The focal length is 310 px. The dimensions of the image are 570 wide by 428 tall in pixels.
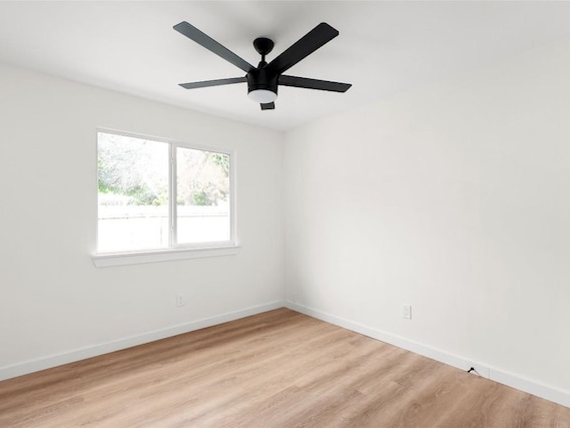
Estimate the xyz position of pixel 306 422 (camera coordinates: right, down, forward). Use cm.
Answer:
(13, 128, 187)

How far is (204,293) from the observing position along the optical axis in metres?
3.44

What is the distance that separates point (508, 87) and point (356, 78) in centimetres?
112

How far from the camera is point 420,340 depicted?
2.80 metres

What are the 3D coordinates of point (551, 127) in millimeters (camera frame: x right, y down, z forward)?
(1813, -587, 2101)

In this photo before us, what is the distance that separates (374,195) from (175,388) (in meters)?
2.44

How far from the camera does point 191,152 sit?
346 centimetres

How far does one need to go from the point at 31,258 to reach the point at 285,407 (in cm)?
227

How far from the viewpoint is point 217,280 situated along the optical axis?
140 inches

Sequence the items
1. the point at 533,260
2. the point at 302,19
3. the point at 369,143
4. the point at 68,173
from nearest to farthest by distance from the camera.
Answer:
the point at 302,19 < the point at 533,260 < the point at 68,173 < the point at 369,143

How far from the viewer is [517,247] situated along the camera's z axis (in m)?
2.24

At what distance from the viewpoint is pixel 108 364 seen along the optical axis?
2563mm

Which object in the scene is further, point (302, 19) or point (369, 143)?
point (369, 143)

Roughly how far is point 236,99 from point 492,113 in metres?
2.22

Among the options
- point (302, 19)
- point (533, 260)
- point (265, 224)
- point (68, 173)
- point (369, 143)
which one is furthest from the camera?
point (265, 224)

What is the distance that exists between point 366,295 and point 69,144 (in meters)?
3.14

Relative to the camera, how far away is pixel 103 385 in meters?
2.25

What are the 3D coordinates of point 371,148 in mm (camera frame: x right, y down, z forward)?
(893, -677, 3185)

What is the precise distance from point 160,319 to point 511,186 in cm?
331

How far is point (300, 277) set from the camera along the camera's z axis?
3.99 meters

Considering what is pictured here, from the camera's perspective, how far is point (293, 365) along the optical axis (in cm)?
258

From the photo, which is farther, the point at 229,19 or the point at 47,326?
the point at 47,326
